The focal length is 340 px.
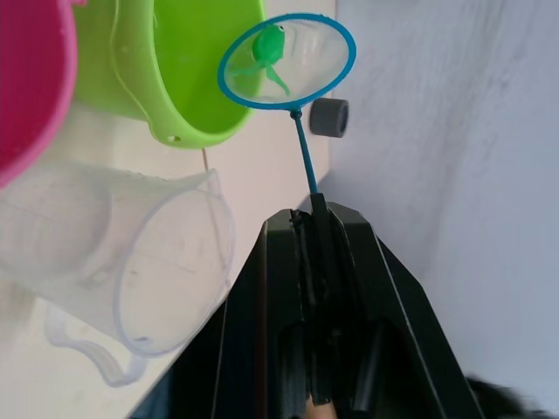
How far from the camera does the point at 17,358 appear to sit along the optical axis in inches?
7.74

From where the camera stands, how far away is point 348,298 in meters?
0.06

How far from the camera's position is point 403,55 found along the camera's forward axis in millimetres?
548

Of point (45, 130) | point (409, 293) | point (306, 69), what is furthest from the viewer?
point (306, 69)

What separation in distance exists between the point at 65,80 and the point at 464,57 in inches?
22.29

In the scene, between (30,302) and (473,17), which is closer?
(30,302)

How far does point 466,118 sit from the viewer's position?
0.56 m

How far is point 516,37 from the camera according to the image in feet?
1.56

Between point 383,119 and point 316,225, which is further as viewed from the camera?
point 383,119

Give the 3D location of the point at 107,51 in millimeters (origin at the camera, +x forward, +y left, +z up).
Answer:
(155, 78, 71)

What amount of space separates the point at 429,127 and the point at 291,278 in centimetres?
60.8

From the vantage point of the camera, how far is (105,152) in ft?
0.75

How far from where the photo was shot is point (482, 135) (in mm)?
562

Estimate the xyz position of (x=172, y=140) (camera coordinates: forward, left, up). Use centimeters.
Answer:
(17.5, 5.5, 3.4)

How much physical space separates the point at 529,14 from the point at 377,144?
28.3 cm

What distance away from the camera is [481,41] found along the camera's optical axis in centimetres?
49.6

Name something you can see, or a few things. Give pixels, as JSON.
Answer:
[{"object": "clear cup", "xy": [131, 271]}]

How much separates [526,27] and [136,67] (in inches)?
21.46
